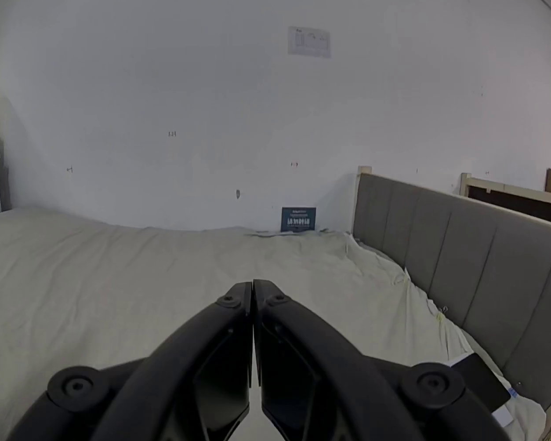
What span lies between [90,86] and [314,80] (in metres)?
1.213

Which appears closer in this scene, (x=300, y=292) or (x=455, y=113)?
(x=300, y=292)

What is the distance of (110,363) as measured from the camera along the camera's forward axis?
14.71 inches

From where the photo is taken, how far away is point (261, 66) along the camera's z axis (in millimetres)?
1050

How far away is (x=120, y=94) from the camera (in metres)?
0.995

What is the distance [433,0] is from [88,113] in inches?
89.90

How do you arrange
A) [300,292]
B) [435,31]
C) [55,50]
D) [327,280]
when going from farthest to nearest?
[435,31] > [55,50] > [327,280] > [300,292]

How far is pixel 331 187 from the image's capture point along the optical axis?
1268 mm

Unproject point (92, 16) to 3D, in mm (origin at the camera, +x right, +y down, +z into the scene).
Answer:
(-1041, -1103, 810)

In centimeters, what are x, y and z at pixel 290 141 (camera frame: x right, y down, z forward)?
(7.7, -38.2, 117.7)

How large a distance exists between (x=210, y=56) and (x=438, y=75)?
1365 mm

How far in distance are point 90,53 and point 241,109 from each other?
94.2 centimetres

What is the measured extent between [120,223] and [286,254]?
905mm

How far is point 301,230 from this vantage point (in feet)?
4.298

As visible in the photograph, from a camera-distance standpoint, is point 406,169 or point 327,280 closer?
point 327,280

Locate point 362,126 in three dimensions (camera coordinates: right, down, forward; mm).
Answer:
(467, -477, 1198)

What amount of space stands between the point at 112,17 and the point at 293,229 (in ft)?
5.114

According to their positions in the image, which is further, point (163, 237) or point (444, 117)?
point (444, 117)

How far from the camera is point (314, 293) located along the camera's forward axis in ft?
2.274

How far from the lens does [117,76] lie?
0.962 m

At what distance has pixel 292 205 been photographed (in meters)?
1.270

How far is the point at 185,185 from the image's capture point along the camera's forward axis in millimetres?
1174

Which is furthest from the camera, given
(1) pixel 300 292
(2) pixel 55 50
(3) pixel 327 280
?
(2) pixel 55 50
